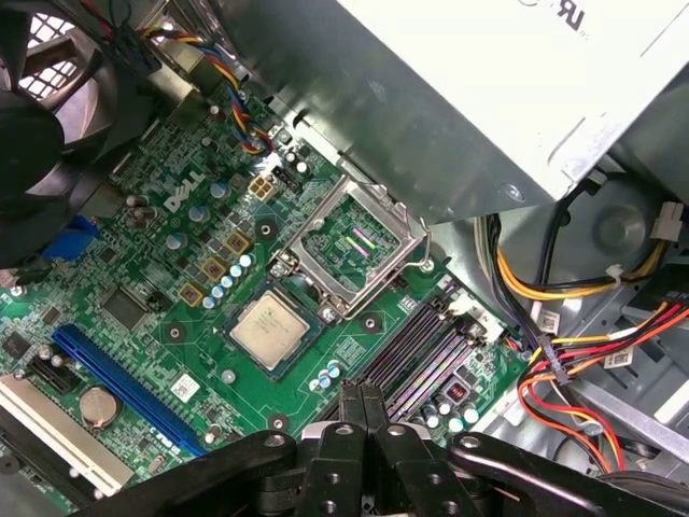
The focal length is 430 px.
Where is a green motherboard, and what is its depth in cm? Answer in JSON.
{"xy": [173, 291], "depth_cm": 23.1}
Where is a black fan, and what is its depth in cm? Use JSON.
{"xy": [56, 139], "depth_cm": 14.0}
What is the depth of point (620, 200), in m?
0.24
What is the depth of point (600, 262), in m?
0.24
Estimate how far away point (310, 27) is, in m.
0.11
